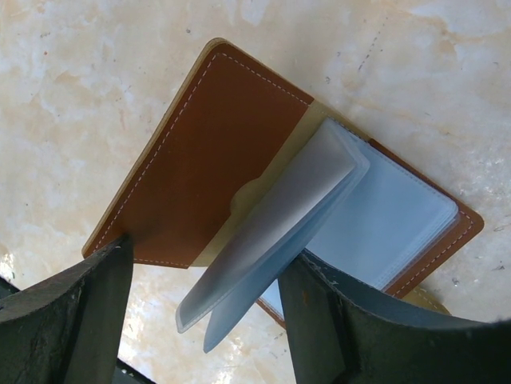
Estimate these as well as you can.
[INFO] L/R of the wallet w.r.t. gripper: Right.
[INFO] the wallet depth from viewpoint: 6 inches.
